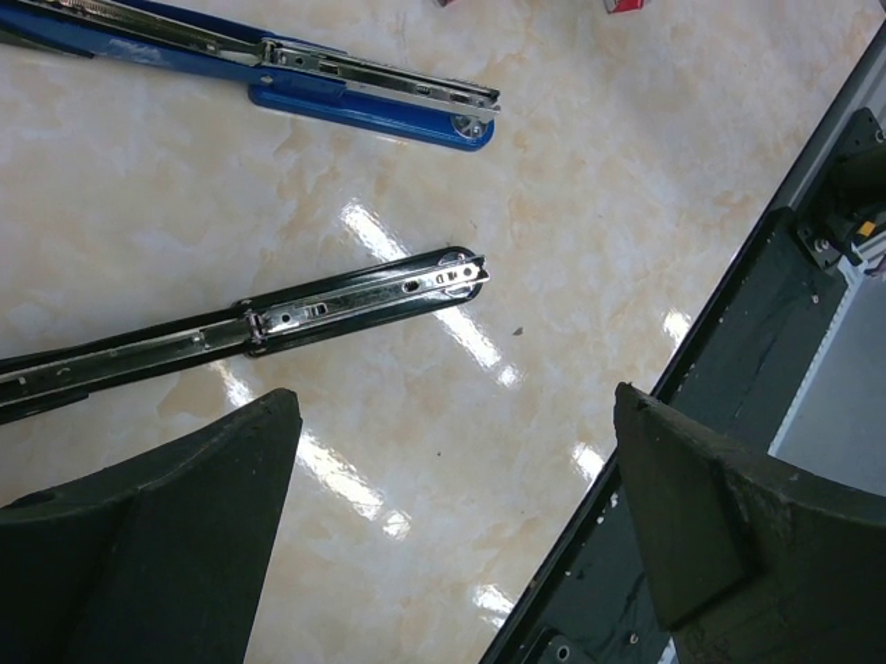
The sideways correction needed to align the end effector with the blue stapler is 86 millimetres to the left.
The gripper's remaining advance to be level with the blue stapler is 202 millimetres.
